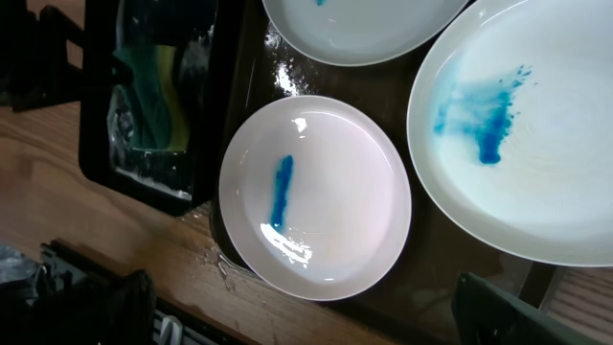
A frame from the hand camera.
<question>Compared with the left side of the image, does the right side show more or less of the smeared plate at pixel (510, 124)?</question>
<answer>more</answer>
<question>Someone sees this photo directly on a screen. Which half, right or left, should they look at to find the part of the smeared plate at pixel (510, 124)?</question>
<answer>right</answer>
